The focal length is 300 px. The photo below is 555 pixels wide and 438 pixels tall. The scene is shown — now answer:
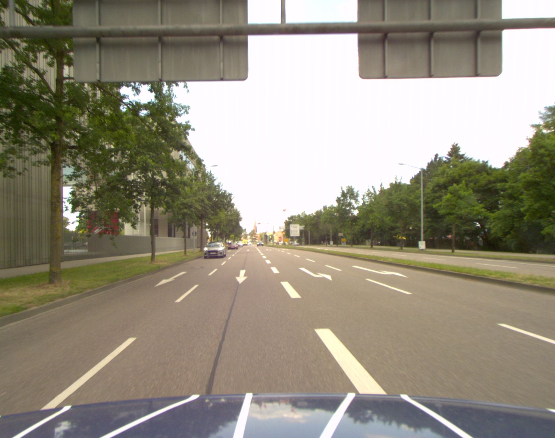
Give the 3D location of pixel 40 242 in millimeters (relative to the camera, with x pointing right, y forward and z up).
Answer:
(-14878, 17496, -1449)

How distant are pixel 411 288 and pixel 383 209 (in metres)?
34.4

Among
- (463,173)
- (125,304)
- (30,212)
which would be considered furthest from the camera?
(463,173)

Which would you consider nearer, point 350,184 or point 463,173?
point 463,173

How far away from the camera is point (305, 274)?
13.6 meters

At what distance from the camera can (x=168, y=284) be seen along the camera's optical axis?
37.8ft

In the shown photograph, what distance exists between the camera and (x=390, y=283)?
34.8 ft

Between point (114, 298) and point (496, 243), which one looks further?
point (496, 243)

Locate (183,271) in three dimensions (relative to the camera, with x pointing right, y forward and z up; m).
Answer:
(-5.33, 16.25, -2.95)

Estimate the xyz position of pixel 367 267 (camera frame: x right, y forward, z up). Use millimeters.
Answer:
(4582, 16229, -2568)

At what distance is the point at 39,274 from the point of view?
1325 cm

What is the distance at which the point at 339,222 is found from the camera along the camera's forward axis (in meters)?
69.9

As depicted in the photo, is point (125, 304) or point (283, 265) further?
point (283, 265)

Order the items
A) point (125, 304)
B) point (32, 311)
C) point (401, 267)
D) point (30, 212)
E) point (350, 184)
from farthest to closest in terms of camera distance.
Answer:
1. point (350, 184)
2. point (30, 212)
3. point (401, 267)
4. point (125, 304)
5. point (32, 311)

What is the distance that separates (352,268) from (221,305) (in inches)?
368

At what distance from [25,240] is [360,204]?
45935 millimetres

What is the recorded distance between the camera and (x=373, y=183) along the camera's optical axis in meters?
52.8

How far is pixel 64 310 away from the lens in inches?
283

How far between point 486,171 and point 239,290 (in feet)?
139

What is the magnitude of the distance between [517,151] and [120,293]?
3745 centimetres

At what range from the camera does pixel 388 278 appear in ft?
38.7

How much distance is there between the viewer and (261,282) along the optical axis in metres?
11.4

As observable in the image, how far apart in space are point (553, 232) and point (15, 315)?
111ft
